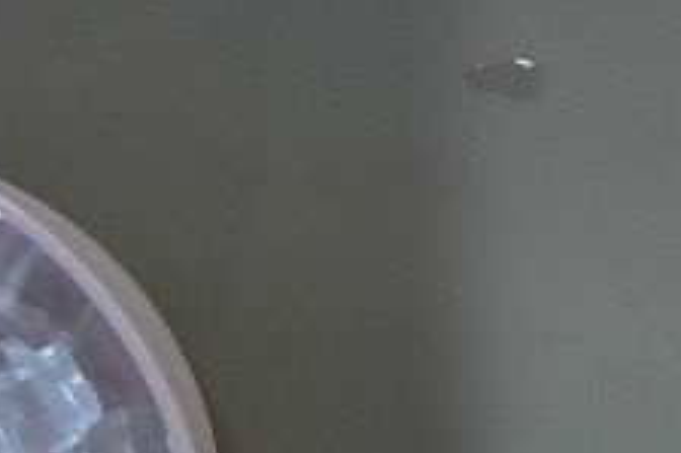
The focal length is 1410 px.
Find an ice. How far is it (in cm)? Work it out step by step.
Pixel: (41, 405)
Opposite edges: (10, 345), (57, 447)
Size in pixels = sqrt((57 - 10)^2 + (447 - 345)^2) = 112 px
True size ≈ 2.7 cm
Distance = focal length * true size / size in pixels = 1410 * 2.7 / 112 = 34.0 cm
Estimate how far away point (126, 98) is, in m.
0.393
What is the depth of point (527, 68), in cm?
38.6
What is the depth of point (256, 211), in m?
0.391
